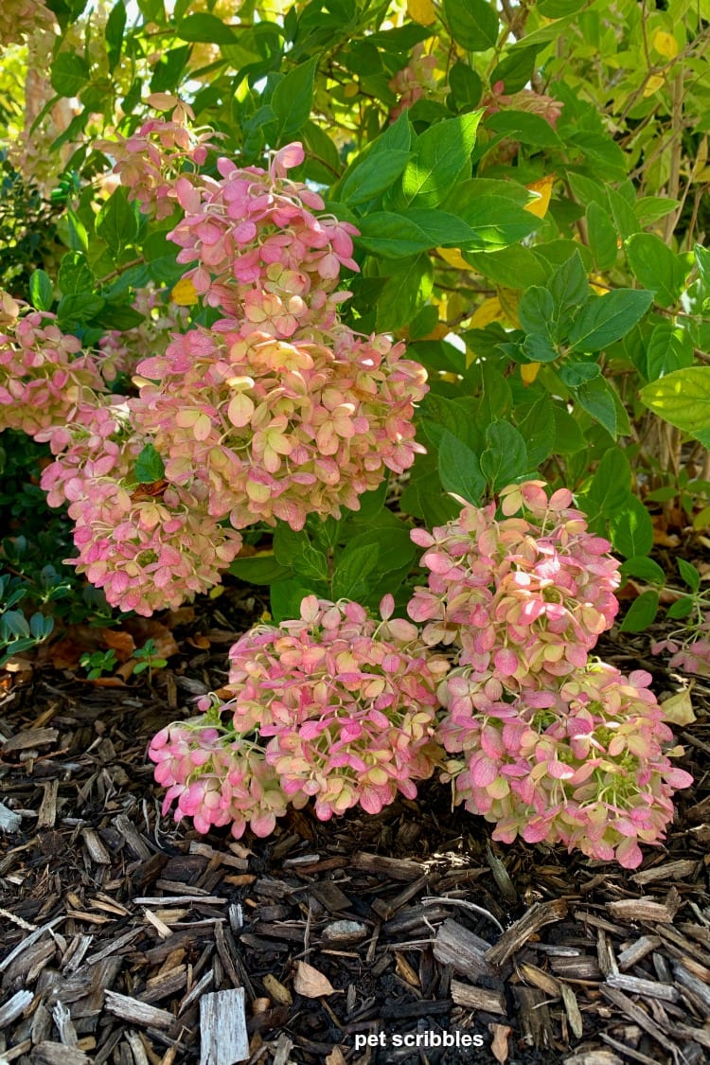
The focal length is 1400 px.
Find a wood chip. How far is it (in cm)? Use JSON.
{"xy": [526, 929], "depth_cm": 92.8}
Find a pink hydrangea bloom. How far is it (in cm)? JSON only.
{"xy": [281, 417], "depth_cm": 80.5}
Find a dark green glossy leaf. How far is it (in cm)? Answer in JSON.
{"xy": [608, 318], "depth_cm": 86.3}
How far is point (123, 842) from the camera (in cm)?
105.4
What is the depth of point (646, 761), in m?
0.876
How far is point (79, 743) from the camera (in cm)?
119.9
